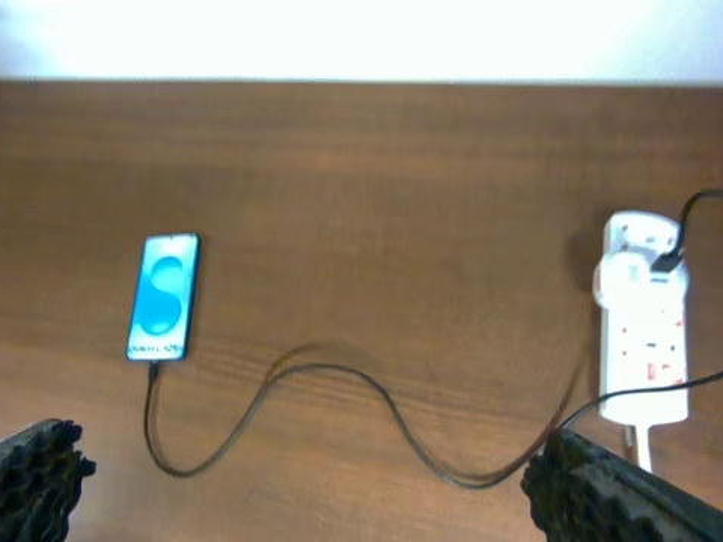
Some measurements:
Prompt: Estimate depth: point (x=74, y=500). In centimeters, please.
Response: 8.9

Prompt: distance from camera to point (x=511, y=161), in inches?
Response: 23.7

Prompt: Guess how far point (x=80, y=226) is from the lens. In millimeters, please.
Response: 636

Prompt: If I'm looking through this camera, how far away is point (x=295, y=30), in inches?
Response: 24.1

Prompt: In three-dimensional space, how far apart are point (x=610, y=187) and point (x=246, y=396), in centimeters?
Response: 46.7

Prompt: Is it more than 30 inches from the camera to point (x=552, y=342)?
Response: No

